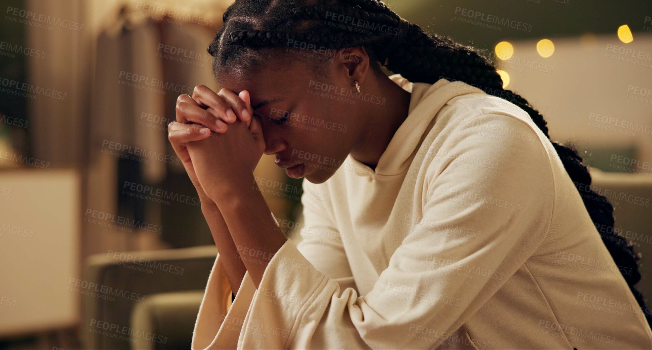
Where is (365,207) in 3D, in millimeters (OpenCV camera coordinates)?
(84, 69, 1030)

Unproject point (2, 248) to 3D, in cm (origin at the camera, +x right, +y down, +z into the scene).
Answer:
(-121, 28, 181)

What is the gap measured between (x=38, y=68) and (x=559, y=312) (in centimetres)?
206

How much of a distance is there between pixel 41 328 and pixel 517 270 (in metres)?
2.05

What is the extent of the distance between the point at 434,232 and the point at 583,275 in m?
0.30

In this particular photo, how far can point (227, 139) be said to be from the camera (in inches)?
32.4

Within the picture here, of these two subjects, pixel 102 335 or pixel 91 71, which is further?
pixel 91 71

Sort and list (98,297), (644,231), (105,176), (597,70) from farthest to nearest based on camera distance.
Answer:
(105,176)
(597,70)
(98,297)
(644,231)

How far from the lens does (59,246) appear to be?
2090 millimetres

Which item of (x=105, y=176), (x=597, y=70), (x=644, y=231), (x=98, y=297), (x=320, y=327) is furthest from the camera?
(x=105, y=176)

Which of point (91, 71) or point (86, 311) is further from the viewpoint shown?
point (91, 71)

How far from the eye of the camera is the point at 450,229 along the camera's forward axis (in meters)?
0.69

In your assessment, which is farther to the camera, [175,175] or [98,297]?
[175,175]

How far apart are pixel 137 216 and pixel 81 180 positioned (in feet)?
0.91

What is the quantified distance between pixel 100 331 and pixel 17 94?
109cm

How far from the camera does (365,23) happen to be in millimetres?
907

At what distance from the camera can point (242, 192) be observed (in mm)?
789

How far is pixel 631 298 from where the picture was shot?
852 millimetres

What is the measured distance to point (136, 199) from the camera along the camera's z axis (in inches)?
85.0

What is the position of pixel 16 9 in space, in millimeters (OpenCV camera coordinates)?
(-1222, -655, 1906)

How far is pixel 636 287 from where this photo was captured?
3.82ft

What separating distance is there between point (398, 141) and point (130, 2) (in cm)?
173

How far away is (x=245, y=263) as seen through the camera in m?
0.78
